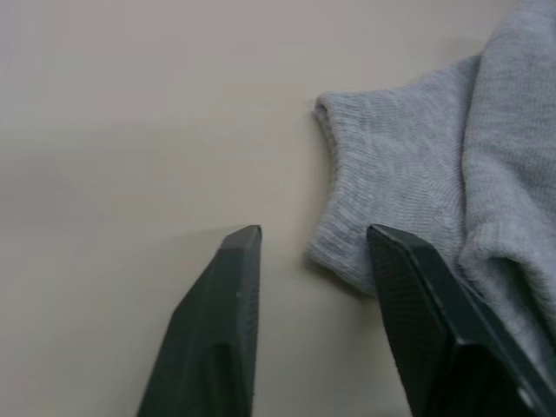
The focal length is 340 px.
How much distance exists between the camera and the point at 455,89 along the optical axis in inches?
5.08

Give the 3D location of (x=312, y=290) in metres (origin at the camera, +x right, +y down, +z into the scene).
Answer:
(0.010, 0.023, 0.097)

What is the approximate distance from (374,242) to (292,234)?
0.081 feet

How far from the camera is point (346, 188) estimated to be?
3.93 inches

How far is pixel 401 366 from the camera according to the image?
0.071 metres

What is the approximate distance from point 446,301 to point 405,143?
64mm

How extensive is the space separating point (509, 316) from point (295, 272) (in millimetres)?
58

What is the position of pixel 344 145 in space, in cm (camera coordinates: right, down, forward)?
(2.1, -1.9, 10.4)

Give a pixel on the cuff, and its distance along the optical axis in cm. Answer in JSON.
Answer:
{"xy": [382, 175], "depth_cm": 10.5}

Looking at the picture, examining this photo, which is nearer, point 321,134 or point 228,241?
point 228,241

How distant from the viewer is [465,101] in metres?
0.129

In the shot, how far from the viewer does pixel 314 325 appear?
0.092m

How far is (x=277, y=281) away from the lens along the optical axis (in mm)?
97

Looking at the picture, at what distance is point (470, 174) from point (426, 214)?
2.4cm

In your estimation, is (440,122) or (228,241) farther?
(440,122)

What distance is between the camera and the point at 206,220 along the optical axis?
9.8 centimetres

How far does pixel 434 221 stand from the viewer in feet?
0.341
